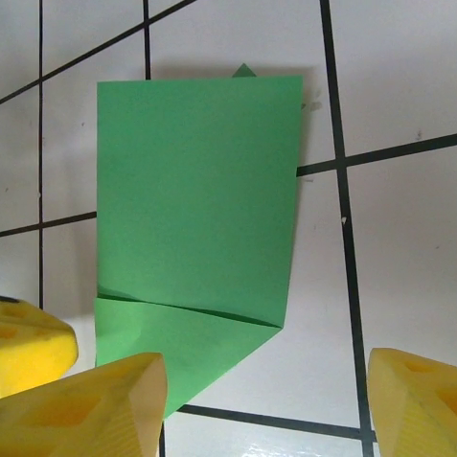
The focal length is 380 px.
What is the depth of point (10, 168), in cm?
26.7
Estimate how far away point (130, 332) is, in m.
0.184
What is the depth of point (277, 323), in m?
0.155
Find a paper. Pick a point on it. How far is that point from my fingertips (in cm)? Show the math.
Where the fingertips would meet: at (264, 370), depth: about 9.3 cm
Paper: at (197, 154), depth: about 17.0 cm
Ahead = object depth - fingertip depth = 17.0 - 9.3 = 7.7 cm
Right of the fingertips: about -2.8 cm
Down from the fingertips: about -6.9 cm
Distance = sqrt(ahead^2 + right^2 + down^2) = sqrt(7.7^2 + (-2.8)^2 + (-6.9)^2) = 10.7 cm
